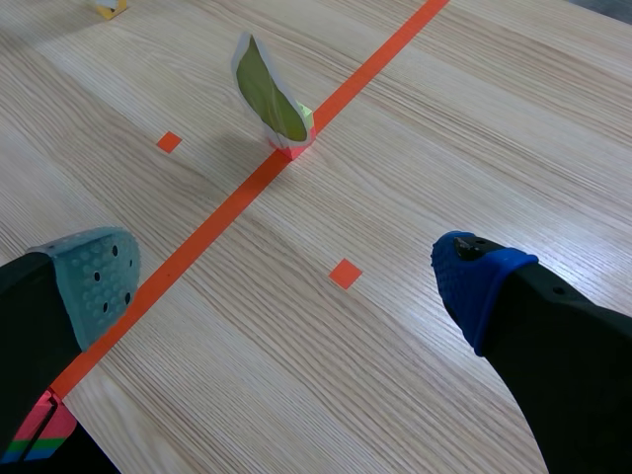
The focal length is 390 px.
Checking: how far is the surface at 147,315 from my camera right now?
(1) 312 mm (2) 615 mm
1
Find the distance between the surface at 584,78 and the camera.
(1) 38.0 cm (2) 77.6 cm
1
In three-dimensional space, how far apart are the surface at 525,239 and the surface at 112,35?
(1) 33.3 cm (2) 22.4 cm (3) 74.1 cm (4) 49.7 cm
4
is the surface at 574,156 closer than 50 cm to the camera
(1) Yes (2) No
1
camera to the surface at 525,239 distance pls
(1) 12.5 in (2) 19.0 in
1
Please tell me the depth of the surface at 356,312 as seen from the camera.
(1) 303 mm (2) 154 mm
1
